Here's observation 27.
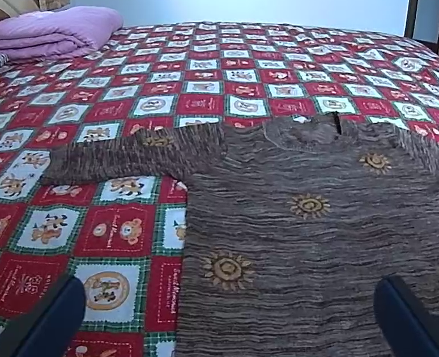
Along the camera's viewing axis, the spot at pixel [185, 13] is 206 cm out.
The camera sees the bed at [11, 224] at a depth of 40 cm.
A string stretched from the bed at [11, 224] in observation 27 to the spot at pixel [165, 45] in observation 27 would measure 90 cm.
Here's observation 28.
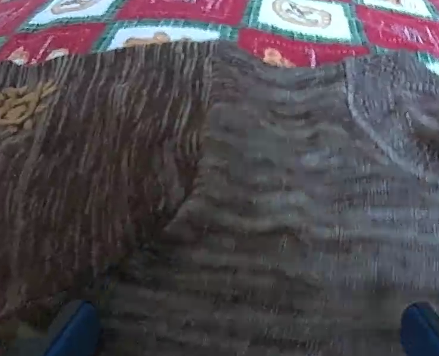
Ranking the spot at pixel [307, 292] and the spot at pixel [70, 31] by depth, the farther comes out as the spot at pixel [70, 31].
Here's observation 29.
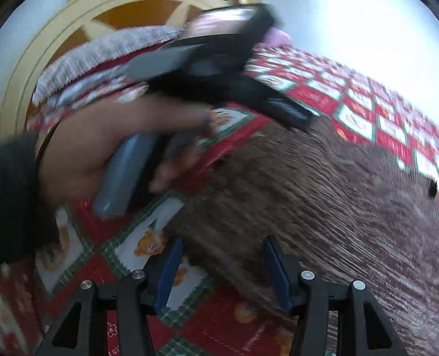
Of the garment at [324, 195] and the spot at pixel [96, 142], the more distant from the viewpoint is the garment at [324, 195].
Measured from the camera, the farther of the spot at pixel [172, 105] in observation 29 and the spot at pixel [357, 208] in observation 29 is the spot at pixel [357, 208] in observation 29.
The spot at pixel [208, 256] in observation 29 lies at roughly 12 cm from the camera.
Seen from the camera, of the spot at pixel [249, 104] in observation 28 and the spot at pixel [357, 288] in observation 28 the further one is the spot at pixel [249, 104] in observation 28.
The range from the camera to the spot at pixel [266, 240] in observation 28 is 12 cm.
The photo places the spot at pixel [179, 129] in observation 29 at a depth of 10 cm.
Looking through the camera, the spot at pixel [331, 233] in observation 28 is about 12 cm away.
